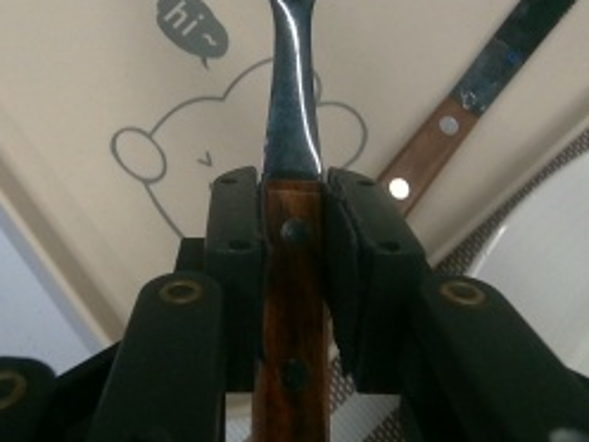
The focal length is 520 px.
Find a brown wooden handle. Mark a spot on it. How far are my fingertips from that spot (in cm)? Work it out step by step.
Where the fingertips would meet: at (291, 229), depth ≈ 11.2 cm
Brown wooden handle: at (423, 155), depth ≈ 15.7 cm
Forward = object depth − fingertip depth = 15.7 − 11.2 = 4.5 cm
Right of the fingertips ≈ 4.4 cm
Down from the fingertips ≈ -2.0 cm
Straight-line distance = √(forward² + right² + down²) = √(4.5² + 4.4² + (-2.0)²) = 6.6 cm
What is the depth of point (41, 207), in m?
0.163
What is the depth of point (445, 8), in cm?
18.1
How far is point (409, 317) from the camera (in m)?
0.072
